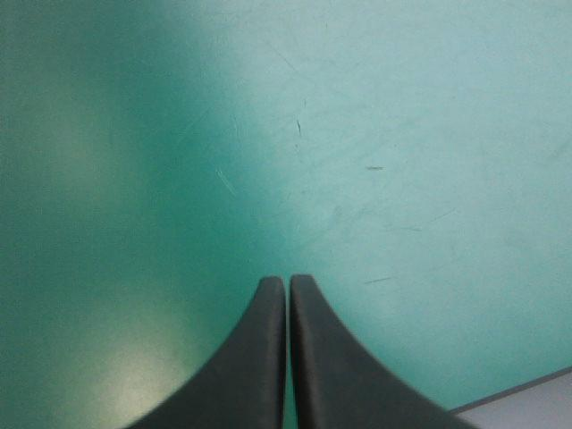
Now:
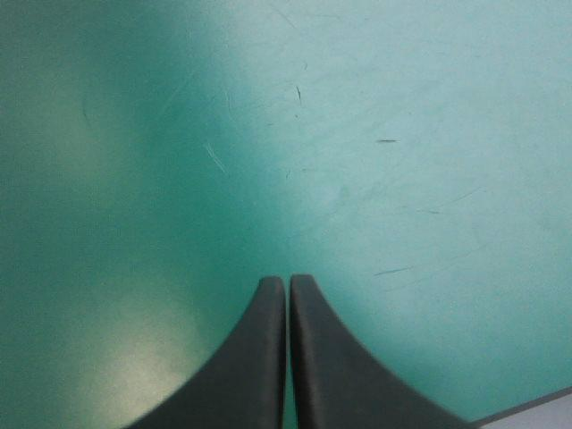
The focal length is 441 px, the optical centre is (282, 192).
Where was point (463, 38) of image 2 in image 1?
[439, 81]
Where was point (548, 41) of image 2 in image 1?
[512, 84]
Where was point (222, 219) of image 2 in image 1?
[231, 234]
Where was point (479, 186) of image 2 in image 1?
[453, 207]
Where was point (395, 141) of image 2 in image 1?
[382, 168]
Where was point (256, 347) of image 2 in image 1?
on the gripper
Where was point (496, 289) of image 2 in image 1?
[468, 296]
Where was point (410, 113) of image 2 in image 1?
[395, 145]
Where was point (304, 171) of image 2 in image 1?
[303, 193]
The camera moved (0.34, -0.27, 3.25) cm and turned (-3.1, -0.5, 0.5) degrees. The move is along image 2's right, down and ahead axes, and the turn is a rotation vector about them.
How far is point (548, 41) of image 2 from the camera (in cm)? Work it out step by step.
In image 1: (512, 84)
Lens distortion: small
With the camera's turn undone = (512, 84) rotated by (3.1, 0.5, -0.5) degrees = (519, 56)
Disparity in x = 519 - 548 = -29 px
Pixels from centre = 519 - 282 = 237 px
Depth = (focal length · move right - pixels from centre · move ahead) / disparity = (441 · 0.34 - 237 · 3.25) / (-29) = (149.94 - 770.25) / (-29) = -620.31 / (-29) = 21.4 cm
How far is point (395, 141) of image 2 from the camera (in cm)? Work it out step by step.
In image 1: (382, 168)
Lens distortion: small
With the camera's turn undone = (382, 168) rotated by (3.1, 0.5, -0.5) degrees = (386, 143)
Disparity in x = 386 - 395 = -9 px, too small to triangulate
Depth ≈ 21.5 cm
